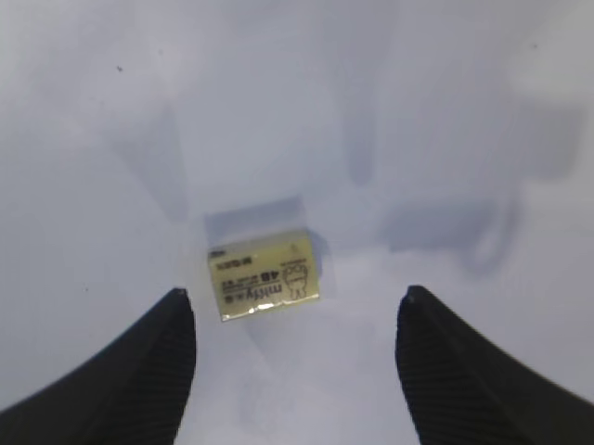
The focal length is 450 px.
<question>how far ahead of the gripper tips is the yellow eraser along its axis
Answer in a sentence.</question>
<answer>To be level with the yellow eraser, the gripper must still advance 1.8 centimetres.</answer>
